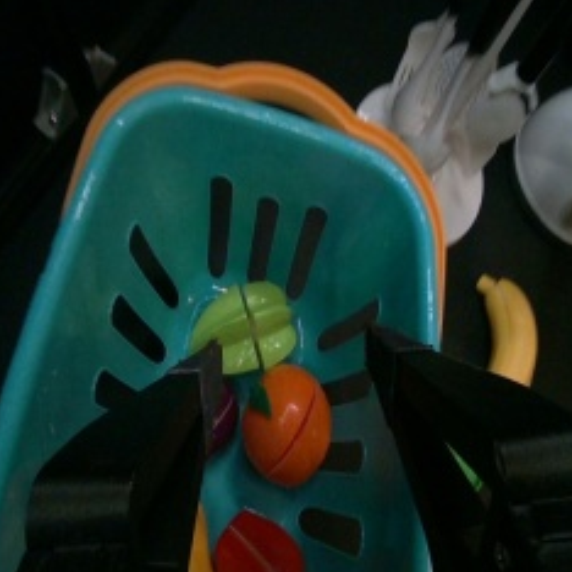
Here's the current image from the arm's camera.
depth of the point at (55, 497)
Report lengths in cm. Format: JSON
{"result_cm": 6.9}
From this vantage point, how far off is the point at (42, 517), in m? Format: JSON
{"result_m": 0.069}
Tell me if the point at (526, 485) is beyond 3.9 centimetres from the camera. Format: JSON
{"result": true}
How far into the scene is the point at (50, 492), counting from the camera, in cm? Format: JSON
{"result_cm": 7.0}
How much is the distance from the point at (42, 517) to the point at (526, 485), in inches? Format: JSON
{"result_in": 3.5}
